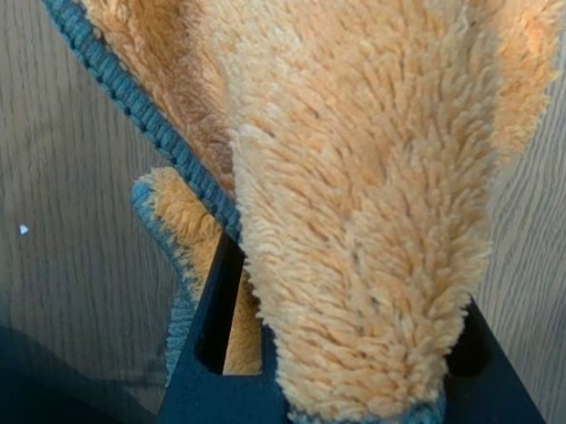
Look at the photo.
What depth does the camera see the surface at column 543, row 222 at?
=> approximately 45.3 cm
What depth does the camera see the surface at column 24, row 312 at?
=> approximately 51.0 cm
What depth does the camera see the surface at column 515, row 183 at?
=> approximately 43.7 cm
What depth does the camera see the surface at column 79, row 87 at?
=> approximately 42.0 cm
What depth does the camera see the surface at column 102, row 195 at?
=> approximately 45.7 cm
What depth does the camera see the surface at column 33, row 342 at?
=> approximately 52.4 cm
